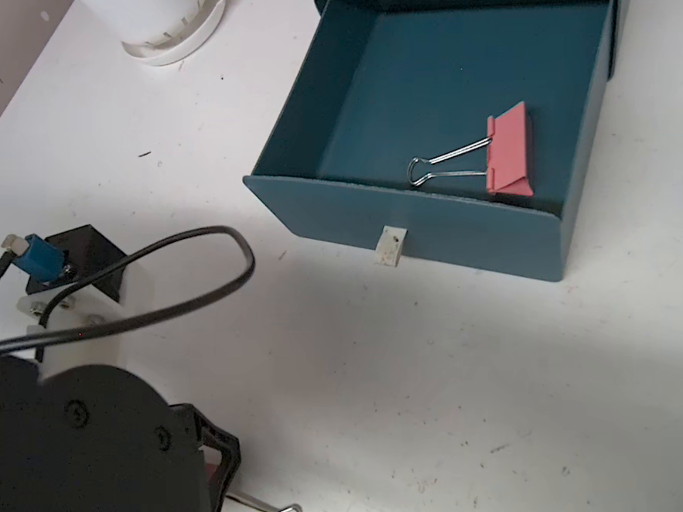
(1) I'd like the distance from the camera to point (x=305, y=507). Measure in m. Leave out the unit.
Solution: 0.280
(2) Out of point (x=327, y=253) and point (x=595, y=173), which is closer in?
Solution: point (x=595, y=173)
(3) Distance from point (x=536, y=71) to point (x=327, y=253)? Measure in m. Leave out the unit.
Solution: 0.179
(4) Compared with point (x=536, y=71), is point (x=48, y=81) farther from the camera? True or false?
Solution: true
(5) So how far away from us is point (x=676, y=285) in this picture? Measure in m. Leave out the unit.
Solution: 0.261
(6) Not the pixel distance, the real one: how far is point (x=595, y=173) from point (x=294, y=12)? Measure in m. Leave out the unit.
Solution: 0.310
